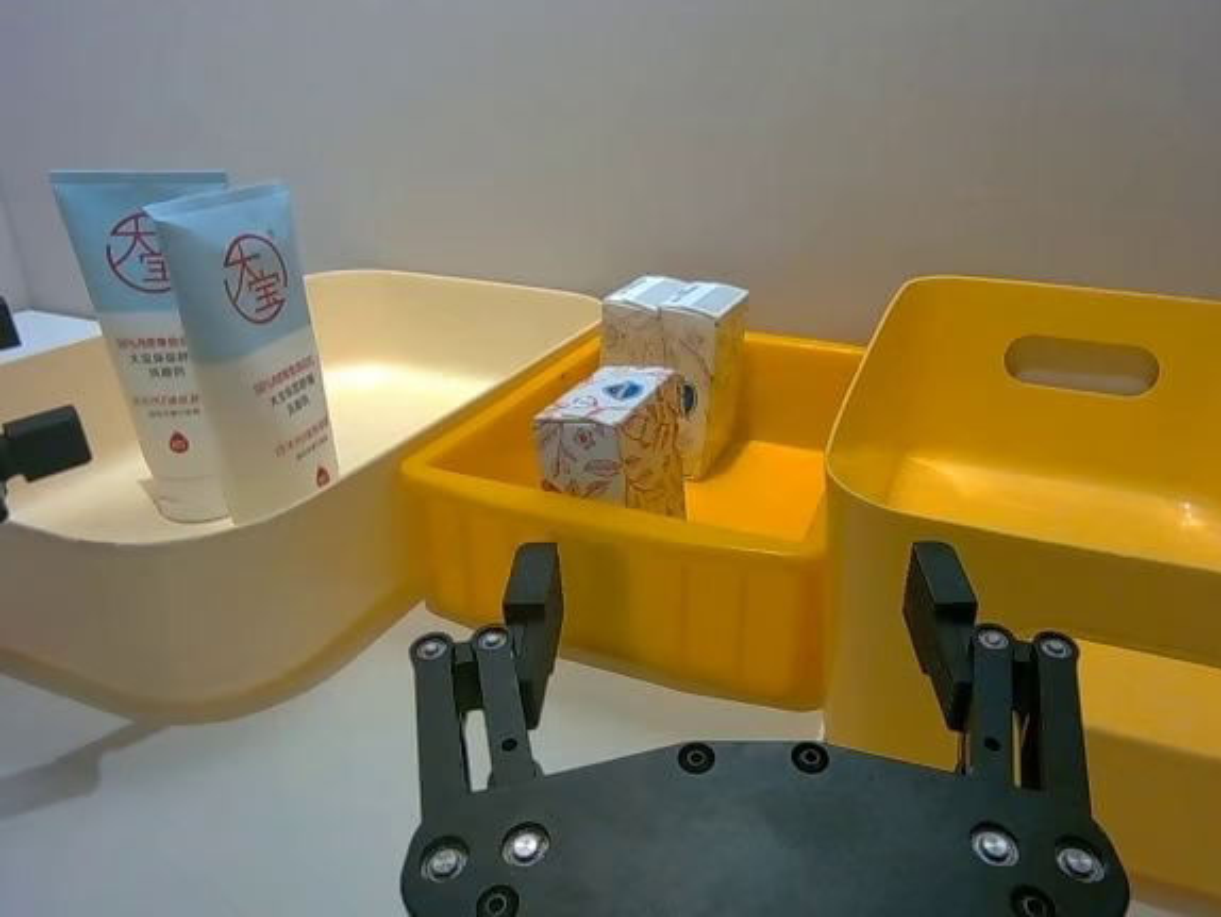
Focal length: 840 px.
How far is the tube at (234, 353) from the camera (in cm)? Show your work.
Physical size ≈ 5.2 cm
Endpoints: (193, 364), (310, 333)
Size in the image = √((310 − 193)² + (364 − 333)²) = 121 px
Distance = focal length × physical size / size in the image = 840 × 5.2 / 121 = 36.1 cm
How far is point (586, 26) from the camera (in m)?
0.509
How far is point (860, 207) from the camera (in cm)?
48.9
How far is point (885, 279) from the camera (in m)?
0.498
